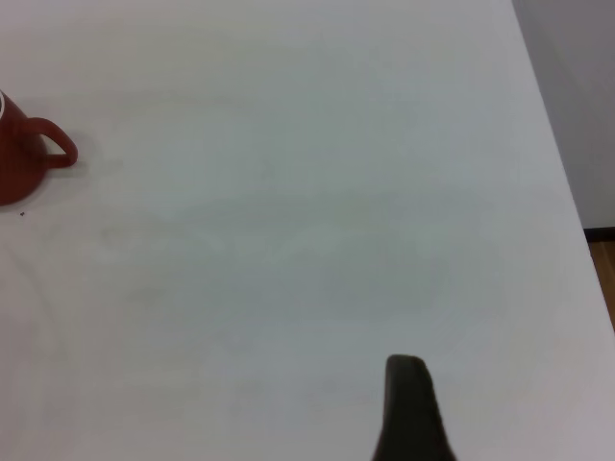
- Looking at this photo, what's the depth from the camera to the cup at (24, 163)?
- 41.5cm
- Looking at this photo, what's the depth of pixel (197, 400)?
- 37.5cm
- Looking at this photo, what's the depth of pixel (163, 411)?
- 37.2cm
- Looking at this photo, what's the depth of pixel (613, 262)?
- 124.0cm
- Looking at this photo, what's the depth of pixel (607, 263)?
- 124.1cm
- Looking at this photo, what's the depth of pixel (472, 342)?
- 39.5cm
